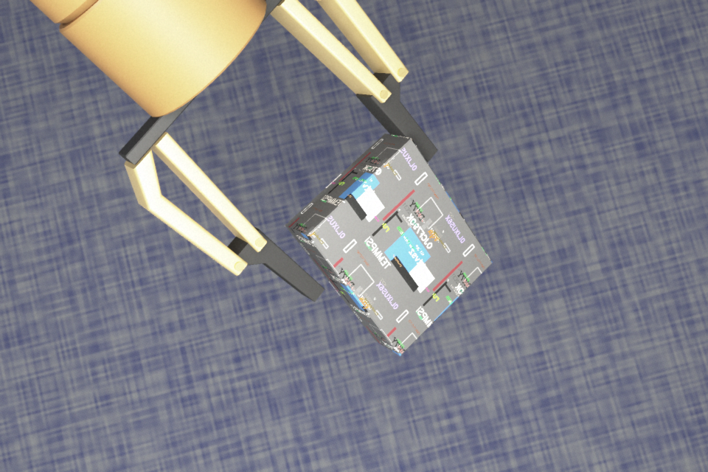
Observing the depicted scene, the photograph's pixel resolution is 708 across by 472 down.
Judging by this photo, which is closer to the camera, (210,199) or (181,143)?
(210,199)

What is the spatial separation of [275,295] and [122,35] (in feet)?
1.418

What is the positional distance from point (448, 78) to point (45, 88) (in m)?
0.369

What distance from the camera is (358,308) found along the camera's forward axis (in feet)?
1.476

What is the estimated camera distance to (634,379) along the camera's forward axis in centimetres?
74.4

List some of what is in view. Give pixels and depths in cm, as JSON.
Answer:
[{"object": "box", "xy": [391, 242], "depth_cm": 43.8}]

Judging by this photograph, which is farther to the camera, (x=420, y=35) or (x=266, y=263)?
(x=420, y=35)

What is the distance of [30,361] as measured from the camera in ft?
2.446

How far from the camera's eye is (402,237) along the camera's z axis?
441 millimetres

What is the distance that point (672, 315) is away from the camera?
2.467 feet

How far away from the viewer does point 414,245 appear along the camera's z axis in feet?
1.460

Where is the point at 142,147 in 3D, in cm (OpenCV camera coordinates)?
(-9.3, -3.9, 37.6)

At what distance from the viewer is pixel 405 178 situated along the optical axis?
435 millimetres

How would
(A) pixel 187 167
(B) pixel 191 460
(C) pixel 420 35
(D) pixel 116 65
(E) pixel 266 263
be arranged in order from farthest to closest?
1. (C) pixel 420 35
2. (B) pixel 191 460
3. (E) pixel 266 263
4. (A) pixel 187 167
5. (D) pixel 116 65

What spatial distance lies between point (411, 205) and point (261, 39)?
0.400 m

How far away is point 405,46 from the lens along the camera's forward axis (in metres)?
0.785

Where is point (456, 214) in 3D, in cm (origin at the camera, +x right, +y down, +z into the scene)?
(5.4, -1.1, 45.4)

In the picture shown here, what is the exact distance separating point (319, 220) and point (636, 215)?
0.437 m
